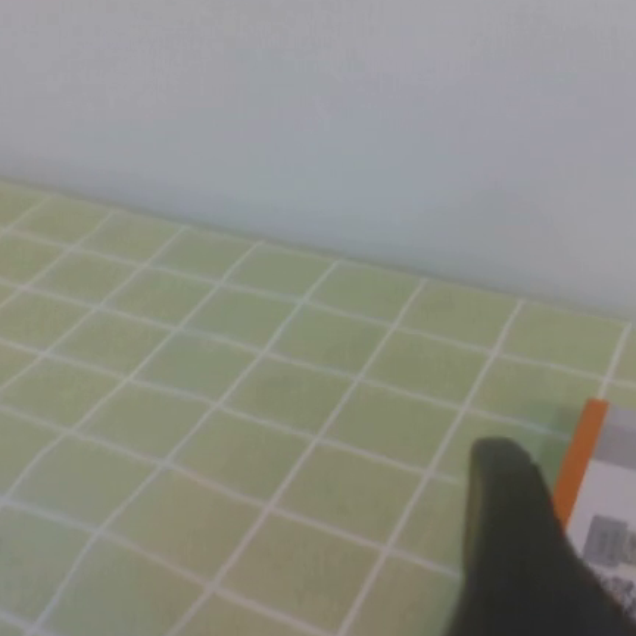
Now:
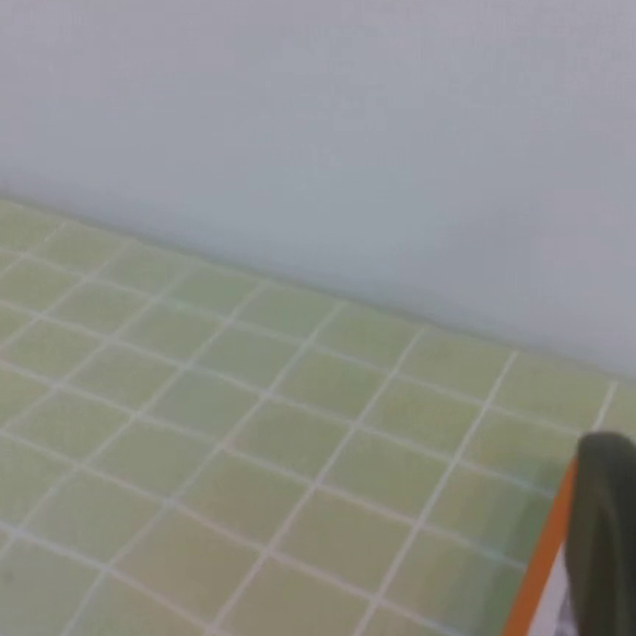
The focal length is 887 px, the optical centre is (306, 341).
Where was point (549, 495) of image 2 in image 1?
[565, 438]
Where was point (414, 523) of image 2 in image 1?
[424, 472]
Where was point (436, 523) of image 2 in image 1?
[447, 471]
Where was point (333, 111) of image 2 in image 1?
[320, 54]
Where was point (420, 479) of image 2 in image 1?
[427, 428]
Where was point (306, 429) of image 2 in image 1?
[306, 384]
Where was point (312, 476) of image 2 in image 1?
[314, 430]
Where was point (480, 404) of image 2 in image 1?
[487, 352]
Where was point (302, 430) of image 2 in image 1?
[301, 386]
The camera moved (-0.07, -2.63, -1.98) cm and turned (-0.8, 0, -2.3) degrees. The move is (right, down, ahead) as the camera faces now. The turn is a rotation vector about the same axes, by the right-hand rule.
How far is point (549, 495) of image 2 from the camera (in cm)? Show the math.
Same point in image 1: (565, 438)
Lens distortion: small
Without the rotation = (565, 438) rotated by (0.8, 0, 2.3) degrees = (561, 436)
Disparity in y = 436 - 495 = -59 px
Pixels from centre = 436 - 341 = 95 px
Depth = (focal length * move down - pixels from centre * move ahead) / disparity = (887 * (-2.63) - 95 * (-1.98)) / (-59) = (-2332.81 - (-188.1)) / (-59) = -2144.71 / (-59) = 36.4 cm
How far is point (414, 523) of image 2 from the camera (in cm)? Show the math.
Same point in image 1: (424, 472)
Lens distortion: small
Without the rotation = (424, 472) rotated by (0.8, 0, 2.3) degrees = (419, 464)
Disparity in y = 464 - 523 = -59 px
Pixels from centre = 464 - 341 = 123 px
Depth = (focal length * move down - pixels from centre * move ahead) / disparity = (887 * (-2.63) - 123 * (-1.98)) / (-59) = (-2332.81 - (-243.54)) / (-59) = -2089.27 / (-59) = 35.4 cm
